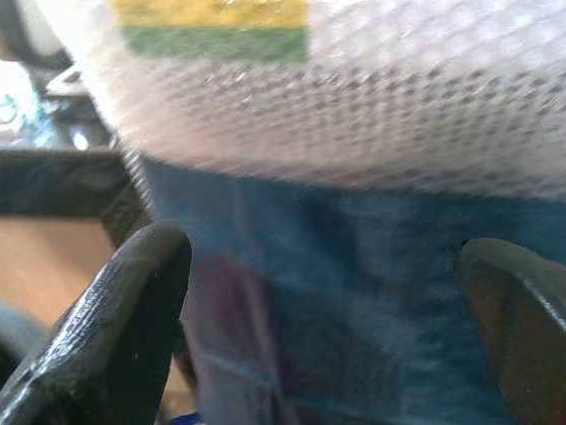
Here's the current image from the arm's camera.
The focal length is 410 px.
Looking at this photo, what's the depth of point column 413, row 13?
Roughly 135 millimeters from the viewpoint.
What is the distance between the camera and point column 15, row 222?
It's about 475 millimeters away.
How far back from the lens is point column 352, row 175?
Its depth is about 197 millimeters.
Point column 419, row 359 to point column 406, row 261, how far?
Straight line: 87 millimeters.
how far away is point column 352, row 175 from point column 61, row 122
It's about 370 millimeters.
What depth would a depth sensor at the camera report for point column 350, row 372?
It's 298 millimeters away.
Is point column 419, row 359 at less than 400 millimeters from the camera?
yes
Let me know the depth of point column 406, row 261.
230 millimeters or so.
